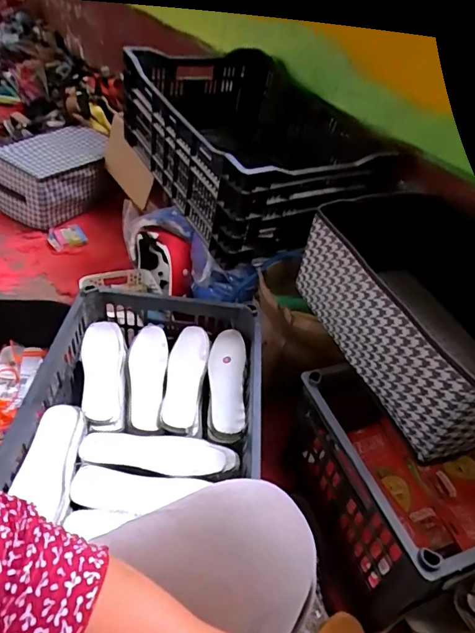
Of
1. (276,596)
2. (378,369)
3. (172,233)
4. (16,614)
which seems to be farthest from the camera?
(172,233)

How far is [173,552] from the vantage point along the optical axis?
344mm

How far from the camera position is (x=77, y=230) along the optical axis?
145.7 centimetres

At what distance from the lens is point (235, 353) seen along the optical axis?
0.856 metres

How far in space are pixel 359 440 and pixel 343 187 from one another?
519mm

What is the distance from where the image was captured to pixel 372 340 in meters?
0.696

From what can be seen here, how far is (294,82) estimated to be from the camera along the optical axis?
123.5 centimetres

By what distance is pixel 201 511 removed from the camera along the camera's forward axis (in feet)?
1.201

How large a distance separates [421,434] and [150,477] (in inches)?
15.80

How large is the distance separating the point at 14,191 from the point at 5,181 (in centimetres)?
3.9

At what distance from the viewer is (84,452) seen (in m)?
0.693

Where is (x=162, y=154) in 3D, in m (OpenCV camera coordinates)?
(-0.175, -0.377, 1.060)

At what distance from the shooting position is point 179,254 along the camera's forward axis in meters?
1.142

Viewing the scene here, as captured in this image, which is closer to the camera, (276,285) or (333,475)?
(333,475)

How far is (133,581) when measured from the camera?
30.2cm

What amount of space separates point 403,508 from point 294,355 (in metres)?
0.338

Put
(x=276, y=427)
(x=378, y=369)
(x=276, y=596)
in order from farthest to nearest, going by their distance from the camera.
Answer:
(x=276, y=427) > (x=378, y=369) > (x=276, y=596)

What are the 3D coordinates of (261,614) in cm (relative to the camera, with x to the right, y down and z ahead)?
(1.8, 22.2, 34.0)

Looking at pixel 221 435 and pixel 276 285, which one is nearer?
pixel 221 435

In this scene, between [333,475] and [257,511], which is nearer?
[257,511]

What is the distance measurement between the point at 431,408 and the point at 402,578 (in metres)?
0.273

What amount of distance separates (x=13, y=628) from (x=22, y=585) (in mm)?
22

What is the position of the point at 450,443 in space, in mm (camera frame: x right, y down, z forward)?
(298, 178, 638)
